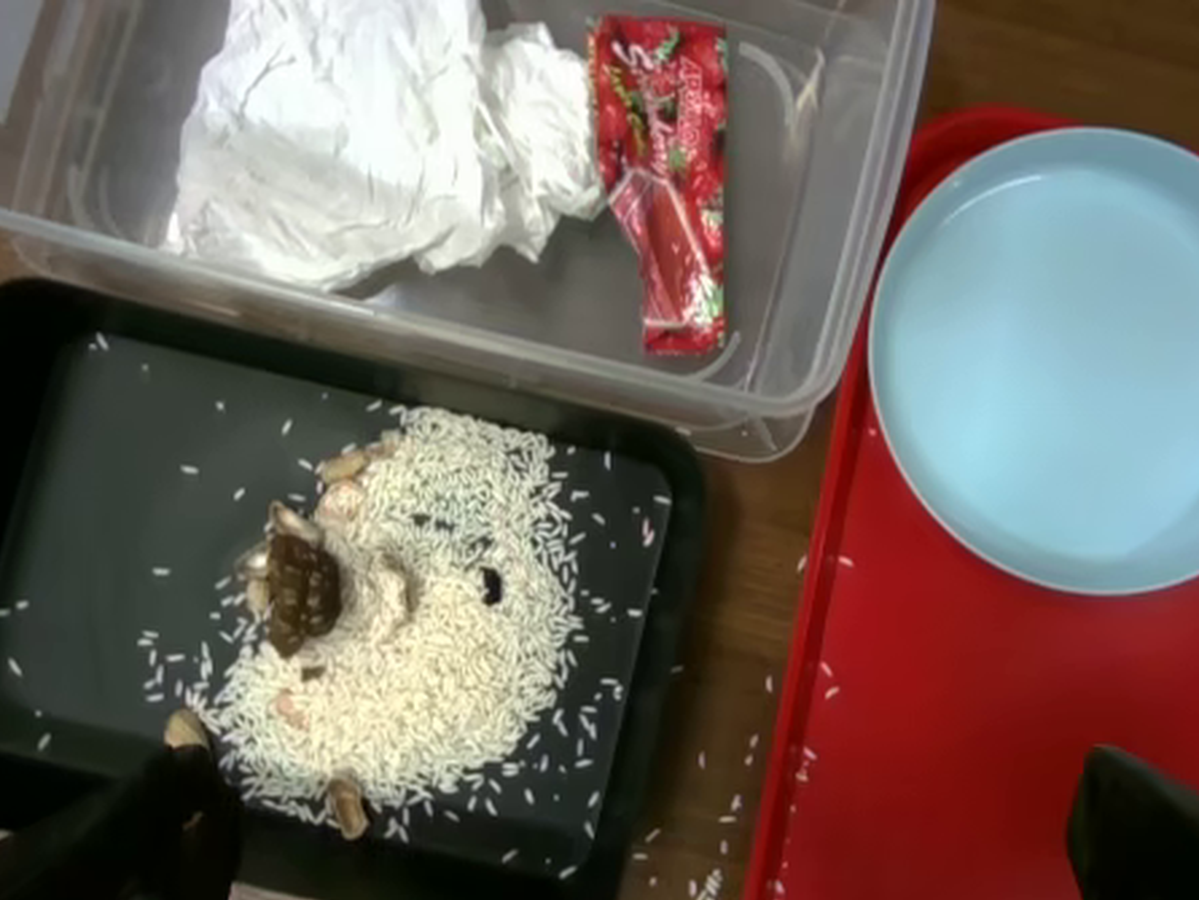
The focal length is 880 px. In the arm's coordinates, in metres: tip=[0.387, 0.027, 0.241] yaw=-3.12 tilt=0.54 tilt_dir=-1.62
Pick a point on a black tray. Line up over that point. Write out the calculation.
Black tray: pixel (36, 458)
Spot straight below the gripper: (625, 625)
Gap right in the picture ≈ -0.229 m
Gap up in the picture ≈ 0.063 m
Picture right, in the arm's axes = (cos(yaw), sin(yaw)) = (cos(-3.12), sin(-3.12)) = (-1.000, -0.022)
Picture up, in the arm's axes = (-sin(yaw), cos(yaw)) = (0.022, -1.000)
Move = gap right * picture right + gap up * picture up = -0.229 * (-1.000, -0.022) + 0.063 * (0.022, -1.000) = (0.230, -0.058) m
Goal = tip + move = (0.387, 0.027) + (0.230, -0.058) = (0.617, -0.031) m
Length of the move = sqrt(0.230^2 + (-0.058)^2) = 0.237 m
Lined up before moving (within 0.02 m)? 0.237 >= 0.02, so no
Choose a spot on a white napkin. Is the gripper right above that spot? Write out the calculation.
White napkin: pixel (372, 149)
Spot straight below the gripper: (625, 625)
Gap right in the picture ≈ -0.098 m
Gap up in the picture ≈ 0.179 m
Picture right, in the arm's axes = (cos(yaw), sin(yaw)) = (cos(-3.12), sin(-3.12)) = (-1.000, -0.022)
Picture up, in the arm's axes = (-sin(yaw), cos(yaw)) = (0.022, -1.000)
Move = gap right * picture right + gap up * picture up = -0.098 * (-1.000, -0.022) + 0.179 * (0.022, -1.000) = (0.102, -0.177) m
Goal = tip + move = (0.387, 0.027) + (0.102, -0.177) = (0.489, -0.150) m
Length of the move = sqrt(0.102^2 + (-0.177)^2) = 0.204 m
Lined up (within 0.02 m)? 0.204 >= 0.02, so no
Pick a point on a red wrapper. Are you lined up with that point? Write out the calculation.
Red wrapper: pixel (668, 175)
Spot straight below the gripper: (625, 625)
Gap right in the picture ≈ 0.015 m
Gap up in the picture ≈ 0.175 m
Picture right, in the arm's axes = (cos(yaw), sin(yaw)) = (cos(-3.12), sin(-3.12)) = (-1.000, -0.022)
Picture up, in the arm's axes = (-sin(yaw), cos(yaw)) = (0.022, -1.000)
Move = gap right * picture right + gap up * picture up = 0.015 * (-1.000, -0.022) + 0.175 * (0.022, -1.000) = (-0.011, -0.175) m
Goal = tip + move = (0.387, 0.027) + (-0.011, -0.175) = (0.376, -0.148) m
Length of the move = sqrt((-0.011)^2 + (-0.175)^2) = 0.175 m
Lined up (within 0.02 m)? 0.175 >= 0.02, so no
